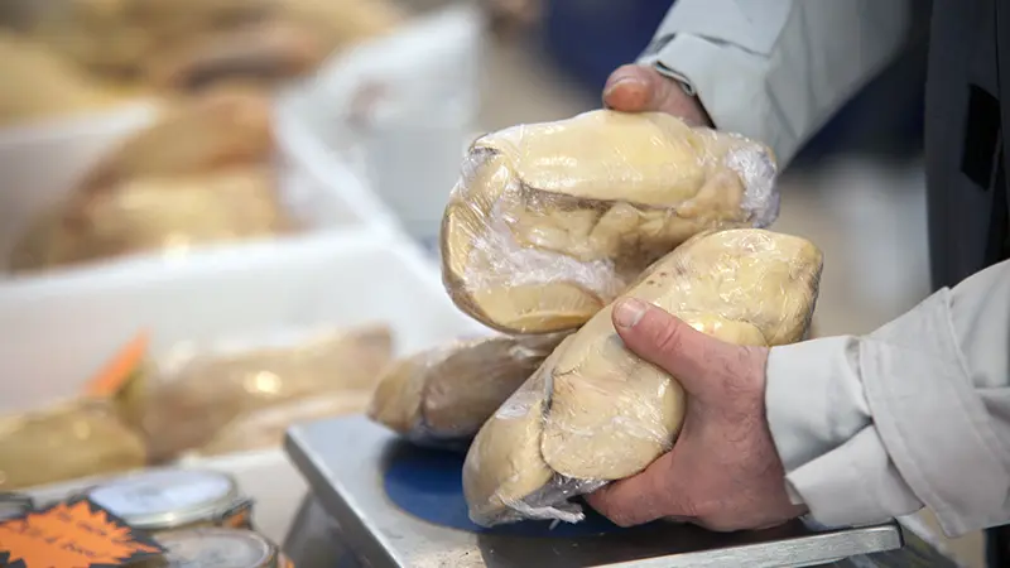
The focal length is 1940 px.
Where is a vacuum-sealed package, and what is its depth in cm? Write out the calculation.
Position in the image: (628, 390)
Endpoints: (471, 511), (802, 239)
Apparent size = sqrt((802 - 471)^2 + (511 - 239)^2) = 428 px
Actual size ≈ 18.9 cm
Depth = focal length * actual size / apparent size = 1940 * 18.9 / 428 = 85.7 cm
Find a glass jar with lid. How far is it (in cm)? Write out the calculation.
Position in the image: (174, 500)
Endpoints: (85, 495), (251, 504)
Apparent size = sqrt((251 - 85)^2 + (504 - 495)^2) = 166 px
Actual size ≈ 8.8 cm
Depth = focal length * actual size / apparent size = 1940 * 8.8 / 166 = 102.8 cm
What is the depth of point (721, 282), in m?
0.855
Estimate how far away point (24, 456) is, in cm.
122.3
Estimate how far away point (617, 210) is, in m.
0.894
